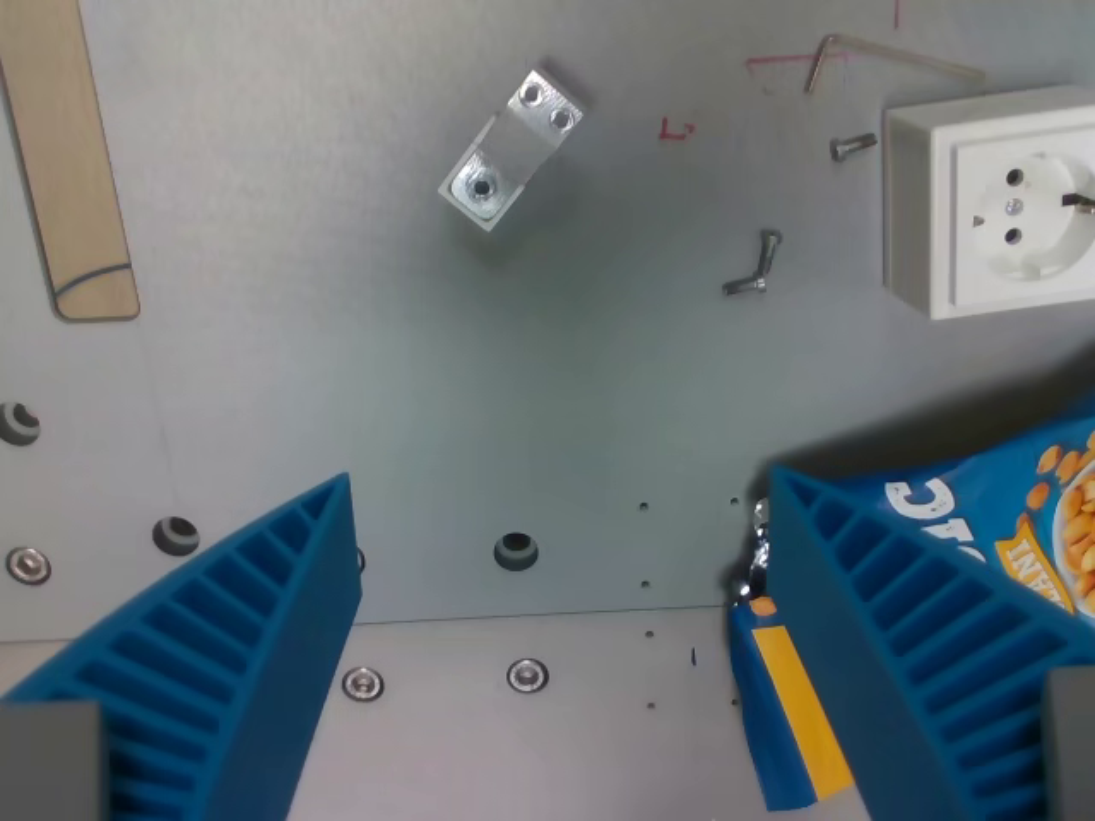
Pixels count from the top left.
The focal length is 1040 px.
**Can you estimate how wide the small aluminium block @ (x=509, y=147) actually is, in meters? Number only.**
0.020

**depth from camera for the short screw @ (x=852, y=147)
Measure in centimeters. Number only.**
32.6

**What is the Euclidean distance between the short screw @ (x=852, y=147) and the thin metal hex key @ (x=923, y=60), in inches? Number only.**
1.2

